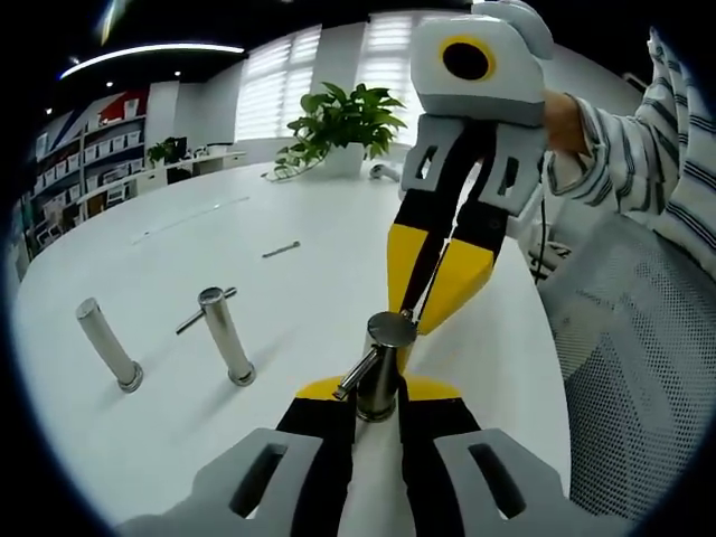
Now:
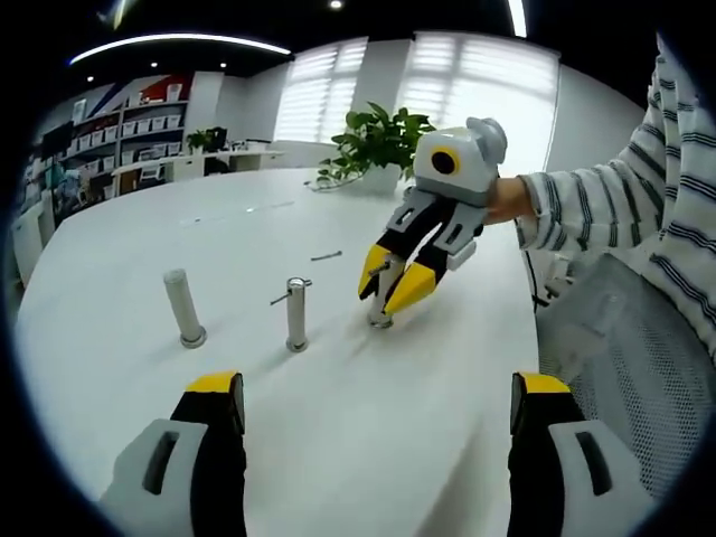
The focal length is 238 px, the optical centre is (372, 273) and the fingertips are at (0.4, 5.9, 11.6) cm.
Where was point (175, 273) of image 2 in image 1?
[85, 305]
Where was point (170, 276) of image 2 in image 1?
[81, 310]
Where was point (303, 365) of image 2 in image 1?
[252, 402]
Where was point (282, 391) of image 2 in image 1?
[228, 443]
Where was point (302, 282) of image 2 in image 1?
[220, 293]
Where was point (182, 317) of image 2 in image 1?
[109, 355]
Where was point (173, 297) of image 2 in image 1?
[91, 334]
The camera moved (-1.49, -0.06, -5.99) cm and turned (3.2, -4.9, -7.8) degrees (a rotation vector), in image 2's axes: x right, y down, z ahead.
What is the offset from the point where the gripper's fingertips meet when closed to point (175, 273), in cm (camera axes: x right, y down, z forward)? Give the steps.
Match in image 1: (85, 305)
Lens distortion: too large to triangulate
Depth ≈ 12.8 cm
Right of the camera ≈ -14.4 cm
Down from the camera ≈ 0.0 cm
From the fingertips = (right, down, depth) − fingertips = (-14.4, 0.0, 12.8) − (0.4, 5.9, 11.6) = (-14.8, -5.9, 1.2) cm
Would the fingertips close on that exact spot? no
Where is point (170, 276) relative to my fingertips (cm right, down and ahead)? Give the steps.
Match in image 1: (81, 310)
Lens distortion: too large to triangulate
Depth ≈ 12.3 cm
Right of the camera ≈ -14.4 cm
Down from the camera ≈ 0.2 cm
From the fingertips = (right, down, depth) − fingertips = (-14.4, 0.2, 12.3) − (0.4, 5.9, 11.6) = (-14.8, -5.7, 0.7) cm
Would the fingertips close on that exact spot? no
